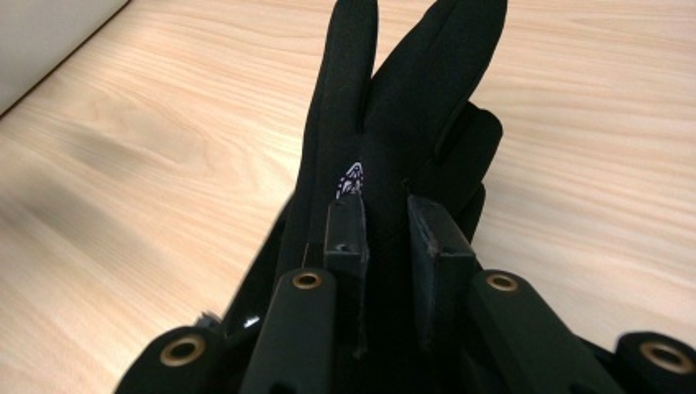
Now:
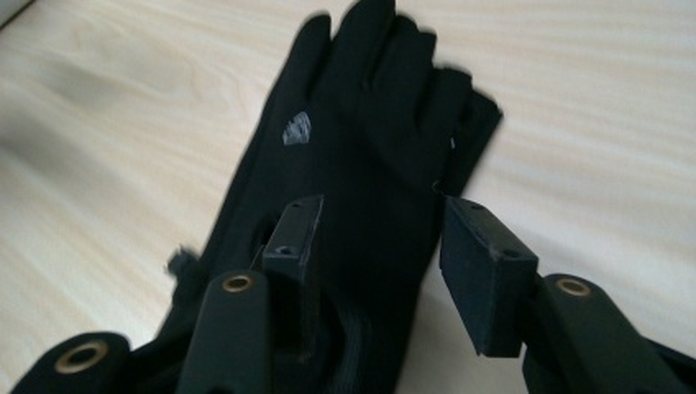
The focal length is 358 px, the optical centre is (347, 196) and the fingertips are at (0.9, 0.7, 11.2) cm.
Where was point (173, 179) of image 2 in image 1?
[192, 247]
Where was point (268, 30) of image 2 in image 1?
[272, 104]
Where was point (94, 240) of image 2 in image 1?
[120, 306]
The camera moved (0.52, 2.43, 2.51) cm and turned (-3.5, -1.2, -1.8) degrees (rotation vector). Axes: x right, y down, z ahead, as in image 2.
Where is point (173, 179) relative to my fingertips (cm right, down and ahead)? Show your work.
In image 1: (192, 247)
Lens distortion: small
With the camera's turn undone = (192, 247) rotated by (3.5, 1.2, 1.8) degrees = (201, 220)
Disparity in y = 220 - 179 = 41 px
Pixels from centre = 220 - 196 = 24 px
Depth = (focal length * move down - pixels from centre * move ahead) / disparity = (358 * 2.43 - 24 * 2.51) / 41 = (869.94 - 60.24) / 41 = 809.7 / 41 = 19.7 cm
Right of the camera = (x - centre x) * depth / focal length = (173 - 347) * 19.7 / 358 = -9.6 cm
Down from the camera = (y - centre y) * depth / focal length = (179 - 196) * 19.7 / 358 = -0.9 cm
Offset = (right, down, depth) - fingertips = (-9.6, -0.9, 19.7) - (0.9, 0.7, 11.2) = (-10.5, -1.6, 8.5) cm
Would closing now pinch that exact spot? no
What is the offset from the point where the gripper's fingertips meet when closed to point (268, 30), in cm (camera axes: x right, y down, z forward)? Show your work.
In image 1: (272, 104)
Lens distortion: small
With the camera's turn undone = (272, 104) rotated by (3.5, 1.2, 1.8) degrees = (282, 78)
Disparity in y = 78 - 30 = 48 px
Pixels from centre = 78 - 196 = -118 px
Depth = (focal length * move down - pixels from centre * move ahead) / disparity = (358 * 2.43 - (-118) * 2.51) / 48 = (869.94 - (-296.18)) / 48 = 1166.12 / 48 = 24.3 cm
Right of the camera = (x - centre x) * depth / focal length = (268 - 347) * 24.3 / 358 = -5.4 cm
Down from the camera = (y - centre y) * depth / focal length = (30 - 196) * 24.3 / 358 = -11.3 cm
Offset = (right, down, depth) - fingertips = (-5.4, -11.3, 24.3) - (0.9, 0.7, 11.2) = (-6.3, -12.0, 13.1) cm
Would closing now pinch that exact spot? no
